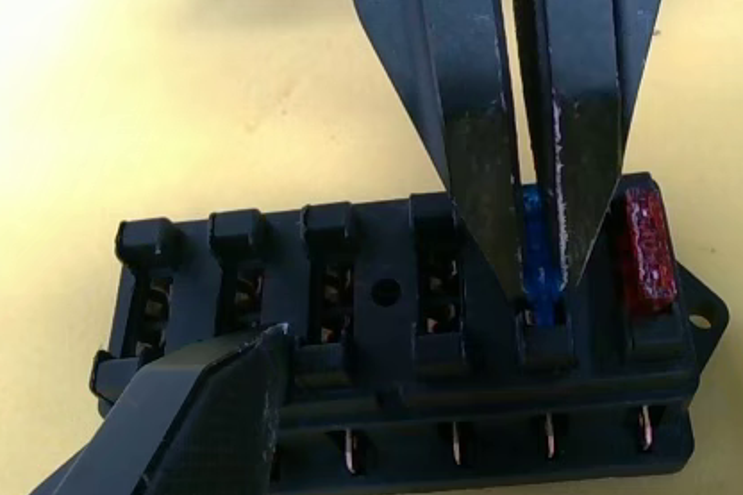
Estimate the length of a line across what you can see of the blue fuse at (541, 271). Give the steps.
Actual span ≈ 1.9 cm
Endpoints: (540, 193), (543, 323)
Apparent span = √((543 − 540)² + (323 − 193)²) = 130 px
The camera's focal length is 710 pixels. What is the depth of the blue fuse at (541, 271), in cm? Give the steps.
Depth = focal length × actual span ÷ apparent span = 710 × 1.9 ÷ 130 = 10.4 cm
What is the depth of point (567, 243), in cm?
9.2
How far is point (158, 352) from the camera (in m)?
0.112
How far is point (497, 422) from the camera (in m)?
0.116
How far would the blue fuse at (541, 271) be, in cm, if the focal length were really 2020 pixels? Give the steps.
Depth = focal length × actual span ÷ apparent span = 2020 × 1.9 ÷ 130 = 29.5 cm
